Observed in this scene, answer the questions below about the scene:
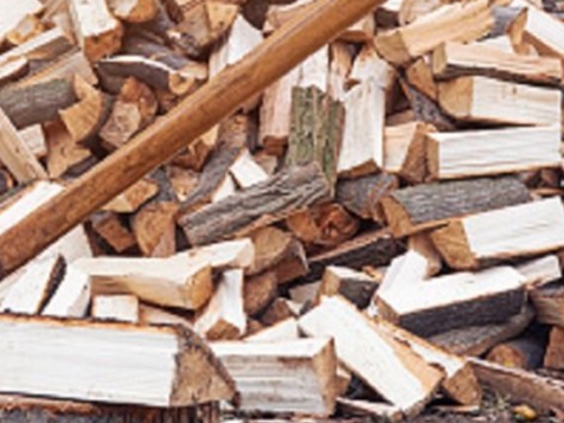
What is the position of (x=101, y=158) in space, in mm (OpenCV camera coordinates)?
(-655, -193, 4750)

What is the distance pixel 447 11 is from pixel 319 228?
881 mm

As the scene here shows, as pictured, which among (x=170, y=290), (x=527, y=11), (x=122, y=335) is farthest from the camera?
(x=527, y=11)

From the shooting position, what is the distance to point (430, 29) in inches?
181

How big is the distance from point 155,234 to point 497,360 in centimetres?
118

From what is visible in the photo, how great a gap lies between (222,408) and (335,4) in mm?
2136

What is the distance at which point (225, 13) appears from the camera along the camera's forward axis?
475 centimetres

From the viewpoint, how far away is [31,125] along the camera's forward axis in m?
4.63

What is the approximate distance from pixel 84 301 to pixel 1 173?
79 cm

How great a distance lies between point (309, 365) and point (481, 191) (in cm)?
105

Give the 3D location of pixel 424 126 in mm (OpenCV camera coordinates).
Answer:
(478, -287, 4462)

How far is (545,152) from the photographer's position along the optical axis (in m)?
4.57

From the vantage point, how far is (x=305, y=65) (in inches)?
183

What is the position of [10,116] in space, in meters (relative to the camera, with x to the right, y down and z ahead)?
(-0.96, -0.33, 4.59)

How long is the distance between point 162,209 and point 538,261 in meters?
1.25

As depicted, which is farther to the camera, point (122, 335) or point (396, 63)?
point (396, 63)

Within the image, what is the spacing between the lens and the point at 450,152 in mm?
4411

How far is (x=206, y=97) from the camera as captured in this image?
6.13 feet

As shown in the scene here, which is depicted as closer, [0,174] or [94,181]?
[94,181]

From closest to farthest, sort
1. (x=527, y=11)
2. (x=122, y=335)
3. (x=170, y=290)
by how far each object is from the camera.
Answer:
(x=122, y=335), (x=170, y=290), (x=527, y=11)

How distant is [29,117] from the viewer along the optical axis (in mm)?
4607

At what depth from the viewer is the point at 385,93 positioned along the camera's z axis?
469cm
